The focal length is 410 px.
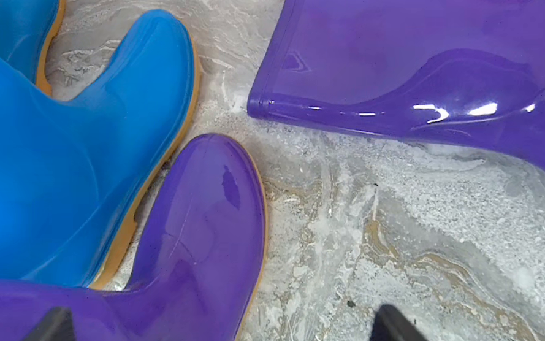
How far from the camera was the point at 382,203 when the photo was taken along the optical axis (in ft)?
1.090

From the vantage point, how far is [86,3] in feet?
1.405

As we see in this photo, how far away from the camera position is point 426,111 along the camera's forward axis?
0.983 feet

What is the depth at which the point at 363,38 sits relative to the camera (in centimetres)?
31.5

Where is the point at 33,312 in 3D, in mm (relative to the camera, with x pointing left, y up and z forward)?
(79, -43, 137)

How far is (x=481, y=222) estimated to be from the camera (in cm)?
31.9

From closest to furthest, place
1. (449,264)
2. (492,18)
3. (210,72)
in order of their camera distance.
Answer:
(492,18)
(449,264)
(210,72)

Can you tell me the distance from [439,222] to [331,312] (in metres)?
0.099

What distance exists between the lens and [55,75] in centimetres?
41.4

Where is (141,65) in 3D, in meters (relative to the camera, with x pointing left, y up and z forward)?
(0.116, 0.086, 0.343)

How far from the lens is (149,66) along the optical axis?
1.121 ft

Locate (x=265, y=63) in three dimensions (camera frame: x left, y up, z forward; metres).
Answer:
(0.008, 0.086, 0.341)

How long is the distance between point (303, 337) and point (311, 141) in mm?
137

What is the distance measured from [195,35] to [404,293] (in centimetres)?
27.4

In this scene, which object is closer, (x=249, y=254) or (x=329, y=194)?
(x=249, y=254)

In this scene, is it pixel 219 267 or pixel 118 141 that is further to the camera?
pixel 118 141

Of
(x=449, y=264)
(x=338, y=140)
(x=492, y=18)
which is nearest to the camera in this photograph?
(x=492, y=18)

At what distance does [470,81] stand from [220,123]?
0.649ft

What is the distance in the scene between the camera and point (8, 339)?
12.4 centimetres

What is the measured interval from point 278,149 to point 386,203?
0.093 metres

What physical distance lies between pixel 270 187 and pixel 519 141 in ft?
0.577

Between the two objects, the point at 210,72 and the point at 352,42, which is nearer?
the point at 352,42

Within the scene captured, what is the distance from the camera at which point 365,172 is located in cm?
33.8
